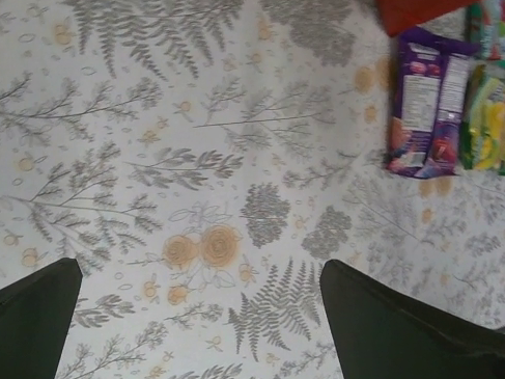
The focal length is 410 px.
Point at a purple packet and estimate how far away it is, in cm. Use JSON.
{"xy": [428, 104], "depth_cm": 46.2}
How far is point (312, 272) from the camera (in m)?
0.436
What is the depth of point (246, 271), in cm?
39.1
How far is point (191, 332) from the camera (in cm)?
36.7
